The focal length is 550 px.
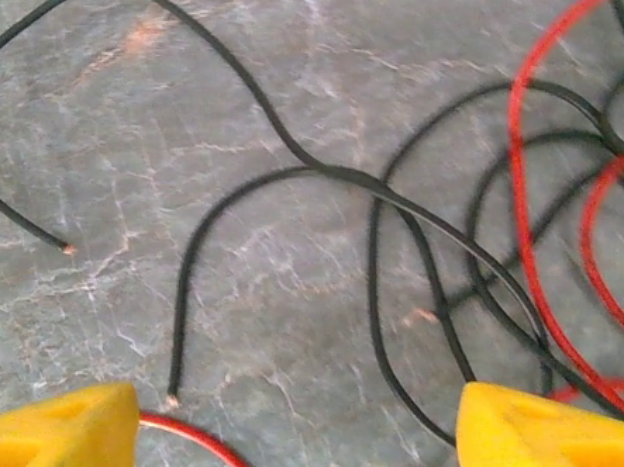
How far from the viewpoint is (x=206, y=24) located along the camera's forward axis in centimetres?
18.9

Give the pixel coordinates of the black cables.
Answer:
[306,170]

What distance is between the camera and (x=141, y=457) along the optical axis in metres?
0.189

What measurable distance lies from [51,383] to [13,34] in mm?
129

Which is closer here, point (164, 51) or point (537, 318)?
point (537, 318)

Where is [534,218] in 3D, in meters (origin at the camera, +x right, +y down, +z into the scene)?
(0.070, -0.005, 0.174)

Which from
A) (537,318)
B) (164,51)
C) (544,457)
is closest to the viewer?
(544,457)

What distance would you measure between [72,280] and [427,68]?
14.3cm

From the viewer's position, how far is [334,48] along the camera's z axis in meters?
0.183

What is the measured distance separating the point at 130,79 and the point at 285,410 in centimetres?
12.6

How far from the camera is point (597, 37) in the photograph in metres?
0.172

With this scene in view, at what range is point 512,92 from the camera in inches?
6.87

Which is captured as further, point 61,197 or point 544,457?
point 61,197

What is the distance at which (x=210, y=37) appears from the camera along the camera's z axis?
18.4 cm

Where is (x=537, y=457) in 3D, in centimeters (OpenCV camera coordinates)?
(2.7, 2.7, 6.8)

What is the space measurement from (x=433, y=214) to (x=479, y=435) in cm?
8.3

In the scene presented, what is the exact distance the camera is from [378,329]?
0.163 m

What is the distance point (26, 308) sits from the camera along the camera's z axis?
0.642ft
